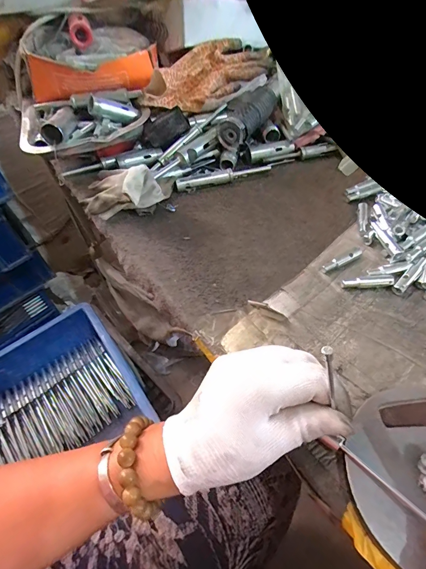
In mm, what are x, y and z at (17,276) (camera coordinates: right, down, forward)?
(-482, -19, 829)

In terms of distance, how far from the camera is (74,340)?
60.8 cm

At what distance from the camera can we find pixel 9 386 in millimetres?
570

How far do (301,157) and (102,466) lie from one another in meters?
0.46

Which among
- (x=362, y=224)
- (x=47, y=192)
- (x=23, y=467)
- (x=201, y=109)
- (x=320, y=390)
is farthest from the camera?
(x=47, y=192)

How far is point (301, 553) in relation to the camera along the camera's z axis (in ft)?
2.15

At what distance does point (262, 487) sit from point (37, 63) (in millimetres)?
576

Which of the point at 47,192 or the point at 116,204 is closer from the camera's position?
the point at 116,204

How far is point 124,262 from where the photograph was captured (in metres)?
0.39

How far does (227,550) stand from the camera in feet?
1.01

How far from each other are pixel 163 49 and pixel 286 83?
210 millimetres

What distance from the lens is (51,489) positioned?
23.9 centimetres

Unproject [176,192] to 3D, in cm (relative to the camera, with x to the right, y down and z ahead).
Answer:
(-5.0, -12.5, 45.9)

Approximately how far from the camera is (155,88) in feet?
1.57

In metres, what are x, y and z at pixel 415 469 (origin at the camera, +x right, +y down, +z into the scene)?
(0.141, 0.128, 0.234)

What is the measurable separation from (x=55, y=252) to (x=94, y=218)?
1.00 meters

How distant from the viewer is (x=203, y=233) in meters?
0.41

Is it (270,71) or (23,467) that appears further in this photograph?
(270,71)

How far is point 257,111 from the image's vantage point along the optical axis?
0.47 metres

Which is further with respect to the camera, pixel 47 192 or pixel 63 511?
pixel 47 192

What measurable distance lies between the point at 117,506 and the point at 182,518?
0.10 m

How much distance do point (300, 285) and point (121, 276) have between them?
1.958 feet

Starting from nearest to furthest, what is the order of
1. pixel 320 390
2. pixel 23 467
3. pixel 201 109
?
pixel 320 390 → pixel 23 467 → pixel 201 109
